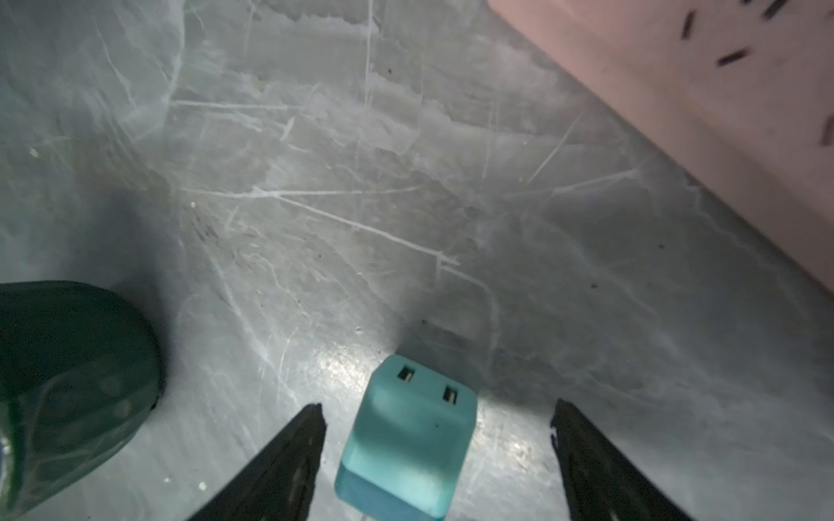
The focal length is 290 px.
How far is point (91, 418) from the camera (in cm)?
11.6
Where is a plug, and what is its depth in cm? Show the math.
Pixel: (409, 446)
Endpoints: (353, 425), (462, 465)
Size in pixels = √((462 - 353)² + (465 - 425)²) = 116 px
Physical size ≈ 3.7 cm
Depth = focal length · physical size / size in pixels = 290 · 3.7 / 116 = 9.2 cm
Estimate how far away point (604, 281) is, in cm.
10.8
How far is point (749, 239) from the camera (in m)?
0.099
